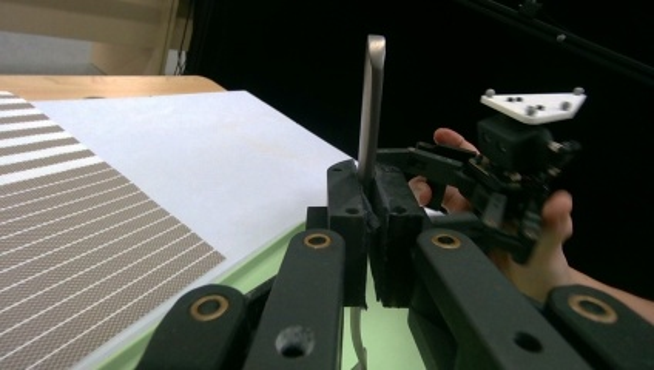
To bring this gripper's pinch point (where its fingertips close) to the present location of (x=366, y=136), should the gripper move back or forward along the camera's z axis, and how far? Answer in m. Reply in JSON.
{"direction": "back", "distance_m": 0.018}

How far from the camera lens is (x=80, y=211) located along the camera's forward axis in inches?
9.93

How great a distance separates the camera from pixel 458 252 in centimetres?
6.9

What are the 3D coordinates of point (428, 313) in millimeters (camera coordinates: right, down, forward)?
(23, 29, 76)

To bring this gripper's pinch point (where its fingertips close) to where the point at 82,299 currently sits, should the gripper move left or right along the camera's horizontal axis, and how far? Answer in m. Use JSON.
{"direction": "left", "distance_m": 0.157}

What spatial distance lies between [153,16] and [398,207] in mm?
1960

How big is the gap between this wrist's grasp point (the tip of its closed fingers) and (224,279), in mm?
162

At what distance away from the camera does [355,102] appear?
1.105m

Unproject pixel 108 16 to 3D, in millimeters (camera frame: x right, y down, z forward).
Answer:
(-956, -741, 1454)

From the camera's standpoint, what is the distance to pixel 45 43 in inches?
71.69

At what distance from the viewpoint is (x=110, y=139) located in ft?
1.116

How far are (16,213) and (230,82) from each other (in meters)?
1.240

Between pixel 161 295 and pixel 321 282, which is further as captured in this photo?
pixel 161 295

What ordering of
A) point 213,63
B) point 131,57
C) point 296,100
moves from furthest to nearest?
point 131,57 → point 213,63 → point 296,100

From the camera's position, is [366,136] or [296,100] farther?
[296,100]

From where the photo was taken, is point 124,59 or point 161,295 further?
point 124,59

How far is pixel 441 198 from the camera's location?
0.281m

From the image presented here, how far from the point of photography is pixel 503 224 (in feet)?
0.719

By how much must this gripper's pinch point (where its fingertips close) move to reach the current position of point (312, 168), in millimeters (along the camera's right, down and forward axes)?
(-30, -31, 358)

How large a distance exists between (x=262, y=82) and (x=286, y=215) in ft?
3.394

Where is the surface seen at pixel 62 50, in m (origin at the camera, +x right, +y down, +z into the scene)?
(-1.512, -0.774, 1.898)

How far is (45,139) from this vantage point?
0.301m

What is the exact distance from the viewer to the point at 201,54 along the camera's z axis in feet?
4.726

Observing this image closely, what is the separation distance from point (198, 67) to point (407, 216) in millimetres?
1592

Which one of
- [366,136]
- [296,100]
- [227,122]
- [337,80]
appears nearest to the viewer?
[366,136]

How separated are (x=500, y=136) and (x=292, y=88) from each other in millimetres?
1064

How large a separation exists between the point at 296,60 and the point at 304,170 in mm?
836
